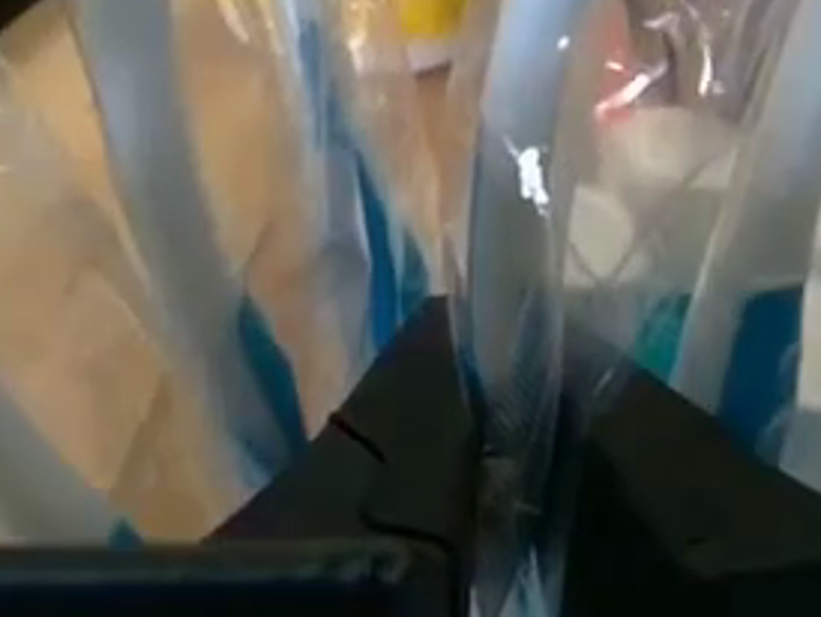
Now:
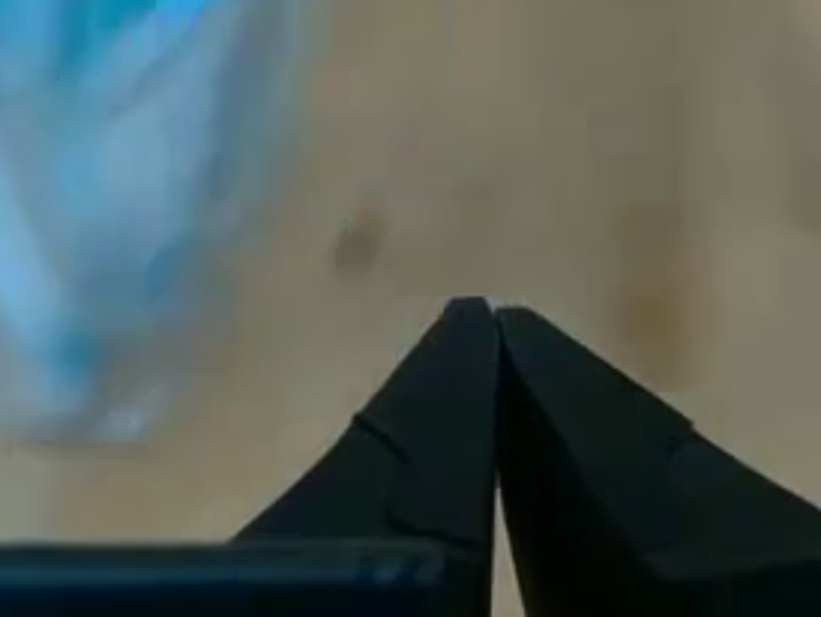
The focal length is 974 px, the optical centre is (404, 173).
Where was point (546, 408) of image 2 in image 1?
on the gripper
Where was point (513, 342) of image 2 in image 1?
on the gripper
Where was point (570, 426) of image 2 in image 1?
on the gripper
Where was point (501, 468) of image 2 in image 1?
on the gripper
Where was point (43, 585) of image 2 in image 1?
on the gripper
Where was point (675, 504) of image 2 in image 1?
on the gripper
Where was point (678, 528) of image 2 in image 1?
on the gripper
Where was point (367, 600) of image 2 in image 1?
on the gripper
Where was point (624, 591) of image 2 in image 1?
on the gripper
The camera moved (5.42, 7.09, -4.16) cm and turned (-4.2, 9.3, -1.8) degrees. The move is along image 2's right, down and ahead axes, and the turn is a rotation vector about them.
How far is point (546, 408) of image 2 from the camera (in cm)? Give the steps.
Match in image 1: it moves with the camera, so can't triangulate
Depth by eye: about 7.9 cm
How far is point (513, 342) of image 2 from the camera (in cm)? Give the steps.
Match in image 1: it moves with the camera, so can't triangulate
Depth by eye: about 9.3 cm
